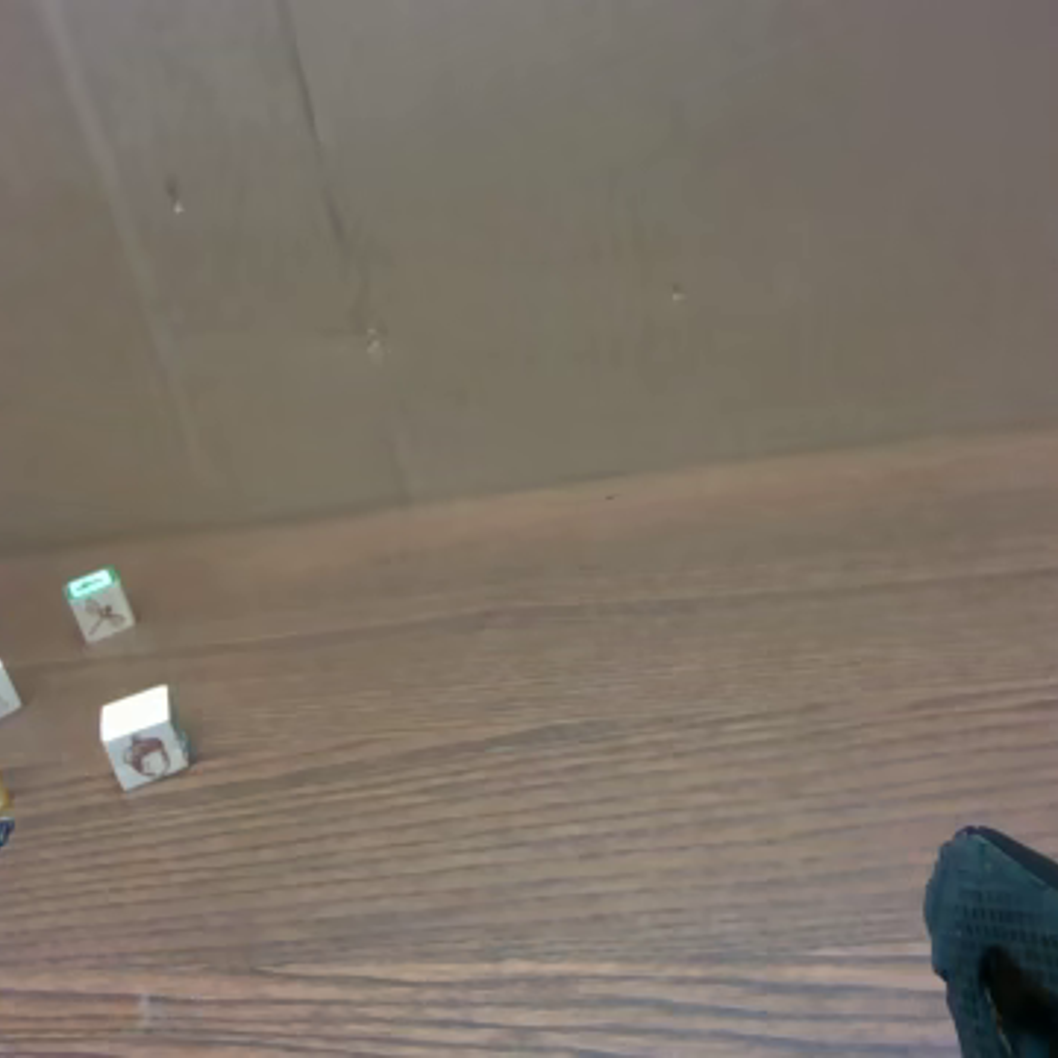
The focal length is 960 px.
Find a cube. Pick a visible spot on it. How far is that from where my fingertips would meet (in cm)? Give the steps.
Where the fingertips would meet: at (474, 875), depth ≈ 9.5 cm
Cube: at (148, 747), depth ≈ 42.1 cm
Ahead = object depth − fingertip depth = 42.1 − 9.5 = 32.6 cm
Right of the fingertips ≈ -14.5 cm
Down from the fingertips ≈ 6.4 cm
Distance = √(ahead² + right² + down²) = √(32.6² + (-14.5)² + 6.4²) = 36.2 cm
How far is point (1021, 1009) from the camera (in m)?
0.08
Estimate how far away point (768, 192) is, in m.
0.54
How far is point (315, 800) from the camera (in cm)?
39.4
